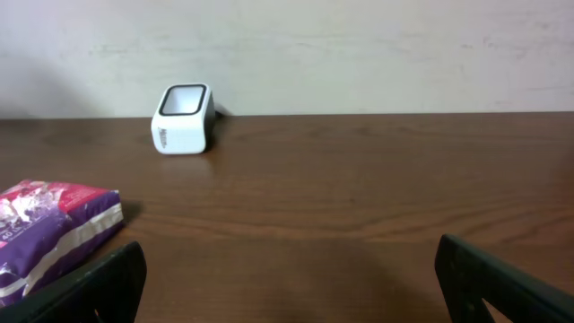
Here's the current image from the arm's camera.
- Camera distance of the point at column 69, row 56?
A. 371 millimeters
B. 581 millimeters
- B.
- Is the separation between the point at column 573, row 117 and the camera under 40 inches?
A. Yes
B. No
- A.
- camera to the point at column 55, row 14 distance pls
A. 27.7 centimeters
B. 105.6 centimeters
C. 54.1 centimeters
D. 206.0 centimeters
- C.
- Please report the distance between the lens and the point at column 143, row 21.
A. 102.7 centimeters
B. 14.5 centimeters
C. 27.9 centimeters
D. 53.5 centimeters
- D.
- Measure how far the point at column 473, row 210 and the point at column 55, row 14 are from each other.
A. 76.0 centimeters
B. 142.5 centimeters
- A.
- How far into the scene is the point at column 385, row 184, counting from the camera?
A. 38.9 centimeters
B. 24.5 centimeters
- A.
